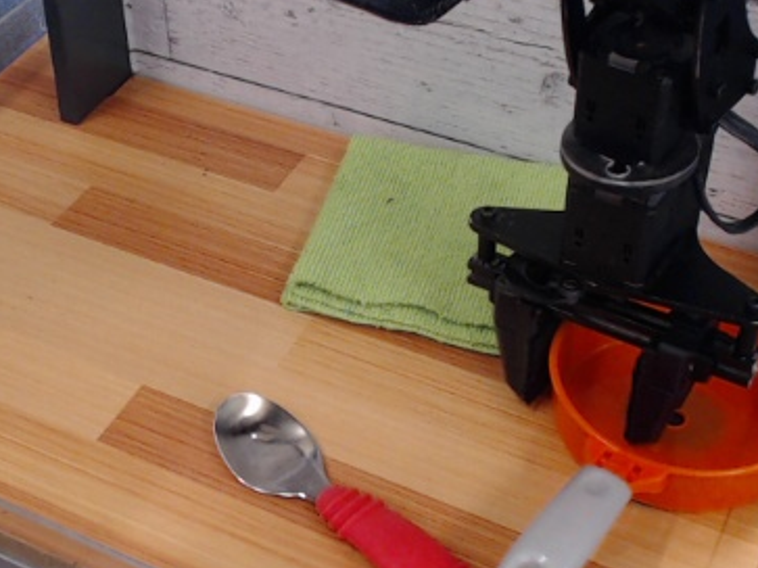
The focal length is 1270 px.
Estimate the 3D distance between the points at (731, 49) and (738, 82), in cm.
1.8
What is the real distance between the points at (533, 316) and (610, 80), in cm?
9.8
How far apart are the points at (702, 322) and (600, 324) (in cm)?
3.4
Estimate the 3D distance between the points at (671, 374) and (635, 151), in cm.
7.9
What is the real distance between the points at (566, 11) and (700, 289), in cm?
10.0
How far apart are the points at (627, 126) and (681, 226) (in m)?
0.061
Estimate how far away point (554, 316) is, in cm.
43.1
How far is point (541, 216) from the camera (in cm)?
42.7
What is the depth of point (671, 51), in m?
0.350
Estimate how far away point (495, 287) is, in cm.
43.9
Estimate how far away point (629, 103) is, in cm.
35.6
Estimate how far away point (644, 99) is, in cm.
35.2
